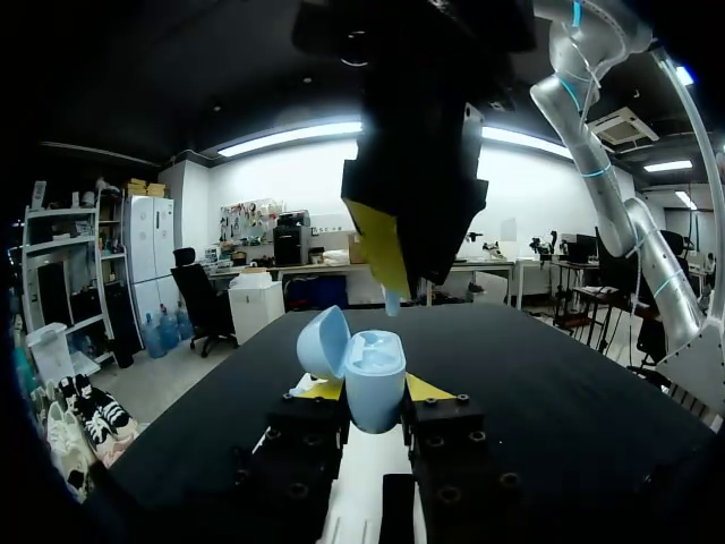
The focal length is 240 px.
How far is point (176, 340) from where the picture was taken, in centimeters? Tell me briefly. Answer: In camera coordinates, point (176, 340) has a depth of 200.5 cm.
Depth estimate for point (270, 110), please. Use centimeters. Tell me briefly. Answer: In this image, the depth of point (270, 110) is roughly 231.0 cm.
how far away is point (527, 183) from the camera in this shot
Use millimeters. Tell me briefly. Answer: The range from the camera to point (527, 183) is 2847 mm.
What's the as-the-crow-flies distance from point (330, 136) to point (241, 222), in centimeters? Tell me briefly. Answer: The real-world distance between point (330, 136) and point (241, 222) is approximately 178.3 cm.
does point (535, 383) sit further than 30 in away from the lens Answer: no
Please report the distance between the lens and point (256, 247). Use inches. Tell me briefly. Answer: The z-distance from the camera to point (256, 247) is 120.5 in.
